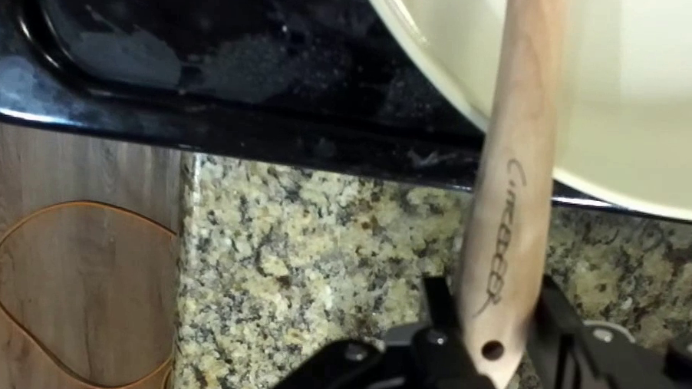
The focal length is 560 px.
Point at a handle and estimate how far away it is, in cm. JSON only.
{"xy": [503, 251], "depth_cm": 15.1}
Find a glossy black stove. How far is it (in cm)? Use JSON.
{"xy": [251, 70], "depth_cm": 21.5}
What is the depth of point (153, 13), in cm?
20.6
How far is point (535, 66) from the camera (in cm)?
14.8
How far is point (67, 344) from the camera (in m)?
1.27
